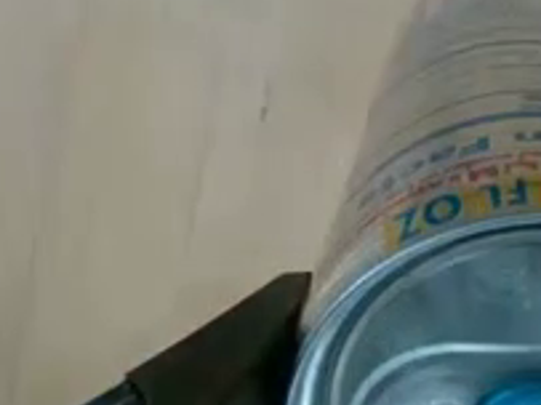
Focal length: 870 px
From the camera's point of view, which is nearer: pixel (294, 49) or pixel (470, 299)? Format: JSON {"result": "pixel (470, 299)"}
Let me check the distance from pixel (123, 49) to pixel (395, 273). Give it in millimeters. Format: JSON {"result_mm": 199}
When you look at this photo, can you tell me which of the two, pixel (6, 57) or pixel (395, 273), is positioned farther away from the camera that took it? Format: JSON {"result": "pixel (6, 57)"}
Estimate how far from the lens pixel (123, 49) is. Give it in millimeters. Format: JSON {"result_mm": 263}
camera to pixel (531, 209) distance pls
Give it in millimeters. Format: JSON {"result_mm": 75}
